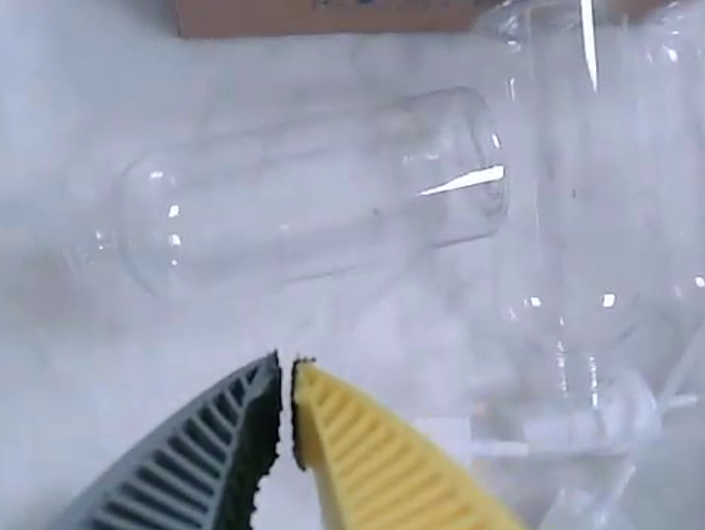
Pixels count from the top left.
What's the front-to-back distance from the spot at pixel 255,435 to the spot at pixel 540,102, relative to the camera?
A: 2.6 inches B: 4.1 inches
B
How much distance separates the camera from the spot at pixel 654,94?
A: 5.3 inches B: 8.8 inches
B
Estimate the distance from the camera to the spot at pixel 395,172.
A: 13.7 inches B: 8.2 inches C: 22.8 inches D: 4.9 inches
B
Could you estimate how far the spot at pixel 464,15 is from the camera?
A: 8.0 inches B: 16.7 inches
A
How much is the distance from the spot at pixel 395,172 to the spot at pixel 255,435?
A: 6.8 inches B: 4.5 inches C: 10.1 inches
B
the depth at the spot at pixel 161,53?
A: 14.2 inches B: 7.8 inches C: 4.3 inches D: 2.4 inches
B
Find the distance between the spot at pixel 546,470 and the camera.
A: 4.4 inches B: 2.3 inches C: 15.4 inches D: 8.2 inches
D
